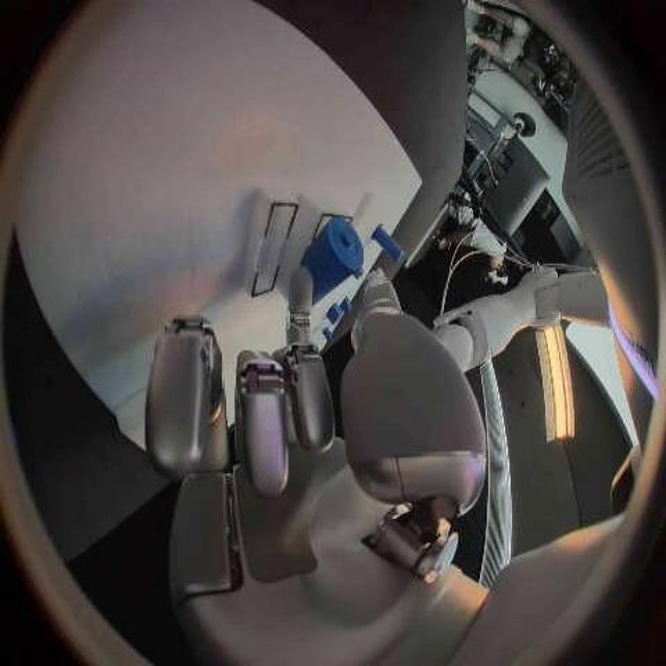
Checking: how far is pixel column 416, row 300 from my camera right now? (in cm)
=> 224.2 cm
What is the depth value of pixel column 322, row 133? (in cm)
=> 8.5 cm
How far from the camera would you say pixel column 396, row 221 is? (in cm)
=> 27.0 cm
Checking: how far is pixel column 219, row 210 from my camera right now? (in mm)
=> 74 mm
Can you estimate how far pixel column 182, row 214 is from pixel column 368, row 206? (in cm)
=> 17.0 cm
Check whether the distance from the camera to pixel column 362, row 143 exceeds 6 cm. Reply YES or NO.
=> YES
